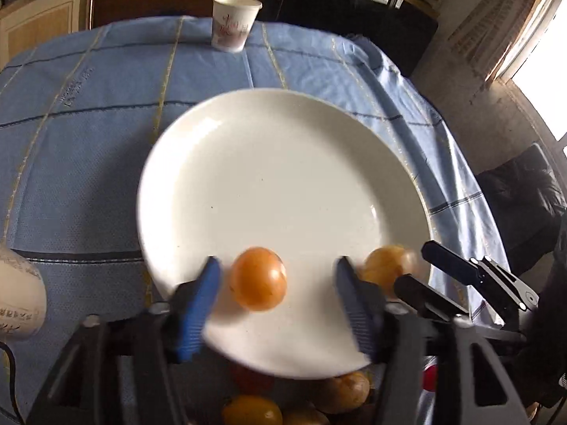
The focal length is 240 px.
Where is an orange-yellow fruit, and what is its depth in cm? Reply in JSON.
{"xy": [258, 279], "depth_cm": 12.8}
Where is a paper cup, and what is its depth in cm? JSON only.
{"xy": [234, 23], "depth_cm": 27.1}
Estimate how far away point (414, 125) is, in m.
0.370
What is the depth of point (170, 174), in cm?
16.4
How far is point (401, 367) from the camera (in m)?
0.049
